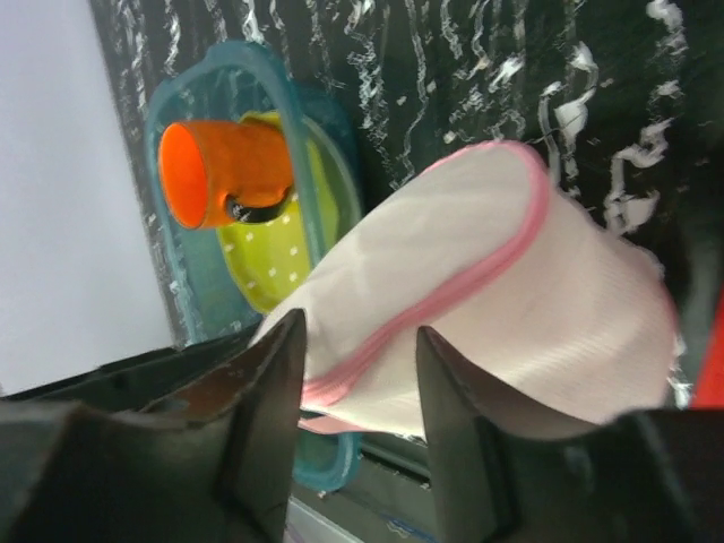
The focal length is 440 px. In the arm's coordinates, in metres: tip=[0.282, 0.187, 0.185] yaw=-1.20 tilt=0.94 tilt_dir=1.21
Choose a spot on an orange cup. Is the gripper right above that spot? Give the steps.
Orange cup: pixel (215, 169)
Spot straight below the gripper: (361, 334)
Error right in the picture ≈ -0.221 m
Error up in the picture ≈ 0.042 m
Picture right, in the arm's axes = (cos(yaw), sin(yaw)) = (cos(-1.20), sin(-1.20)) = (0.362, -0.932)
Picture up, in the arm's axes = (-sin(yaw), cos(yaw)) = (0.932, 0.362)
Move = error right * picture right + error up * picture up = -0.221 * (0.362, -0.932) + 0.042 * (0.932, 0.362) = (-0.041, 0.221) m
New position = tip + move = (0.282, 0.187) + (-0.041, 0.221) = (0.241, 0.408) m
Length of the move = sqrt((-0.041)^2 + 0.221^2) = 0.225 m
Lined up (within 0.02 m)? 0.225 >= 0.02, so no
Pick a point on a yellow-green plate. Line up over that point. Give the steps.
Yellow-green plate: pixel (272, 255)
Spot straight below the gripper: (361, 334)
Error right in the picture ≈ -0.275 m
Error up in the picture ≈ -0.048 m (as if seen from straight overhead; perspective puts the point's pixel above the landing spot)
Picture right, in the arm's axes = (cos(yaw), sin(yaw)) = (cos(-1.20), sin(-1.20)) = (0.362, -0.932)
Picture up, in the arm's axes = (-sin(yaw), cos(yaw)) = (0.932, 0.362)
Move = error right * picture right + error up * picture up = -0.275 * (0.362, -0.932) + (-0.048) * (0.932, 0.362) = (-0.144, 0.239) m
New position = tip + move = (0.282, 0.187) + (-0.144, 0.239) = (0.138, 0.426) m
Length of the move = sqrt((-0.144)^2 + 0.239^2) = 0.279 m
Already lined up (within 0.02 m)? 0.279 >= 0.02, so no
